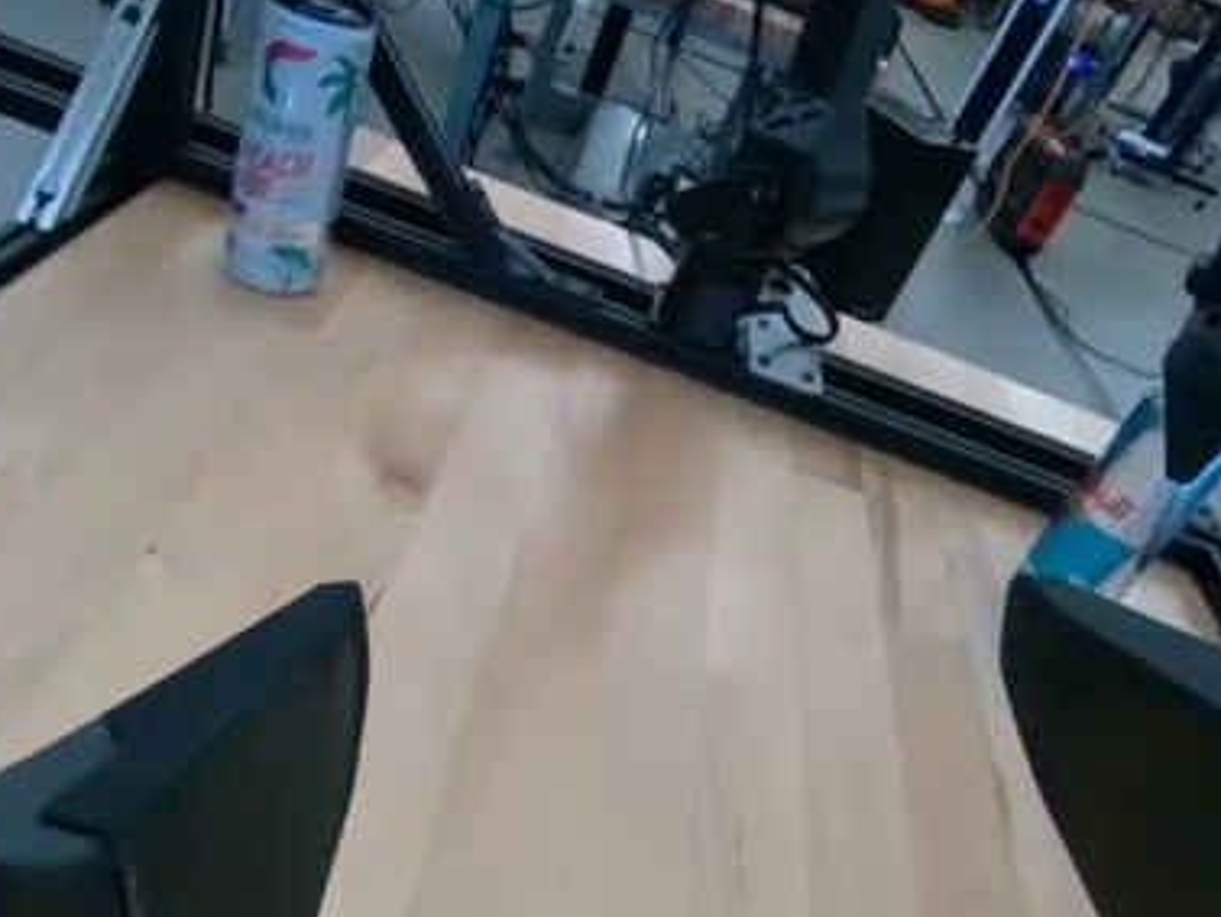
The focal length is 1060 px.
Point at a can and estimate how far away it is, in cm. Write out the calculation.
Position in the image: (312, 53)
Opposite edges: (244, 128), (349, 148)
Apparent size = sqrt((349 - 244)^2 + (148 - 128)^2) = 107 px
Actual size ≈ 5.3 cm
Depth = focal length * actual size / apparent size = 1060 * 5.3 / 107 = 52.5 cm
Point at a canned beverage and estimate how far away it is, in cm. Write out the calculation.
Position in the image: (1118, 523)
Opposite edges: (1087, 476), (1171, 537)
Apparent size = sqrt((1171 - 1087)^2 + (537 - 476)^2) = 104 px
Actual size ≈ 5.1 cm
Depth = focal length * actual size / apparent size = 1060 * 5.1 / 104 = 52.0 cm
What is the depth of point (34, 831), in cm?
6.1
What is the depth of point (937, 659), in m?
0.52
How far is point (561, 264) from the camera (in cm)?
69.8
